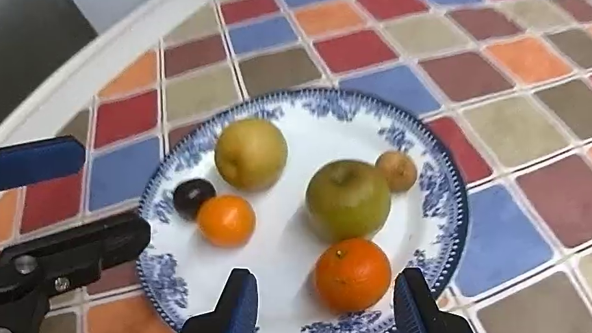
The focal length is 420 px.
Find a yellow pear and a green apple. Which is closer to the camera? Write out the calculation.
Yellow pear: at (251, 152), depth ≈ 26.2 cm
Green apple: at (348, 197), depth ≈ 22.6 cm
Comparison: 22.6 < 26.2
Closer to the camera: green apple
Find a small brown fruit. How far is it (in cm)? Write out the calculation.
Position in the image: (396, 171)
Edges: (387, 152), (410, 188)
Size in the image = √((410 - 387)² + (188 - 152)²) = 43 px
Actual size ≈ 2.7 cm
Depth = focal length × actual size / size in the image = 420 × 2.7 / 43 = 26.4 cm
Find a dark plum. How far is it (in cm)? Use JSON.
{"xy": [193, 195], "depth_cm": 26.3}
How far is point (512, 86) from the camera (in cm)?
34.0
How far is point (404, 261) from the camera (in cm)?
23.6
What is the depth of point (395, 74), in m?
0.363
